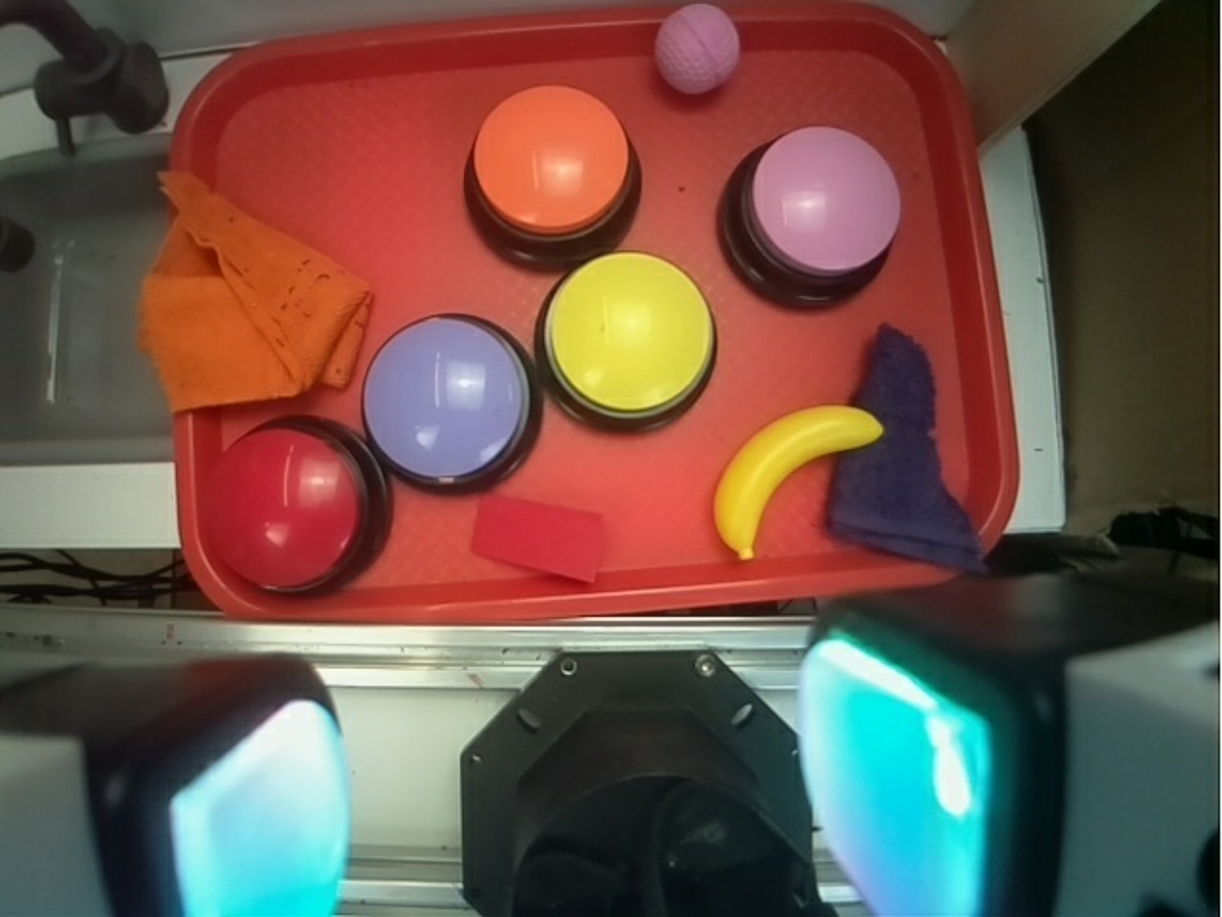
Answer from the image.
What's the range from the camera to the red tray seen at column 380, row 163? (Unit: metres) Around 0.324 m.
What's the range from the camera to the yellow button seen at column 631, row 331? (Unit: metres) Around 0.280 m.
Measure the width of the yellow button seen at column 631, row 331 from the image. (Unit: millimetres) roughly 78 mm
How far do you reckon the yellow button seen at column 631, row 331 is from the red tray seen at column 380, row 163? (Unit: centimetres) Just about 16.7 cm.
